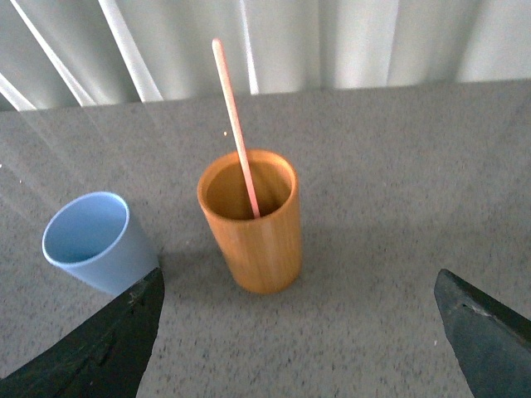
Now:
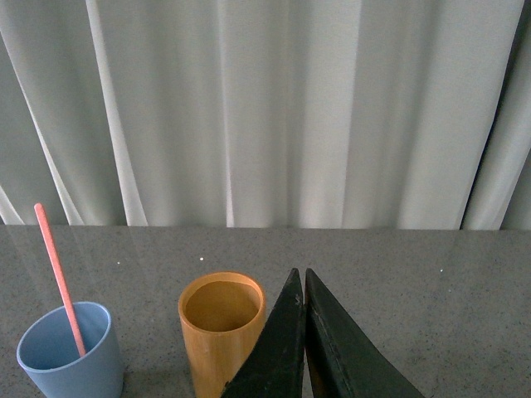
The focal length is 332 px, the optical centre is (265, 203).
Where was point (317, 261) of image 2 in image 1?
[356, 128]
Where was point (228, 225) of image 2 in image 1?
[252, 92]
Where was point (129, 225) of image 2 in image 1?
[143, 101]
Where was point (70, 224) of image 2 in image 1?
[82, 105]
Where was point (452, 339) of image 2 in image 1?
[514, 211]
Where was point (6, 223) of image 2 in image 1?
[18, 110]
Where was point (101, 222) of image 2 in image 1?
[113, 100]
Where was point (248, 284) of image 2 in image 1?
[276, 163]
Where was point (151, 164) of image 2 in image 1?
[151, 22]
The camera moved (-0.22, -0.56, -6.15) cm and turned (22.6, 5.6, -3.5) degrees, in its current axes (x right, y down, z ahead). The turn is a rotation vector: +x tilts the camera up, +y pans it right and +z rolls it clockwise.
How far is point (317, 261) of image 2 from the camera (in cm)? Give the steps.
In image 1: (356, 128)
Lens distortion: small
With the camera's turn undone = (356, 128) rotated by (-22.6, -5.6, 3.5) degrees = (321, 266)
Shift in y = 266 − 261 = 5 px, too small to triangulate
Depth ≈ 55.3 cm
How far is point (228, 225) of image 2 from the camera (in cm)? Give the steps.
In image 1: (252, 92)
Lens distortion: small
With the camera's turn undone = (252, 92) rotated by (-22.6, -5.6, 3.5) degrees = (223, 225)
Shift in x = 223 − 228 = -5 px, too small to triangulate
Depth ≈ 65.4 cm
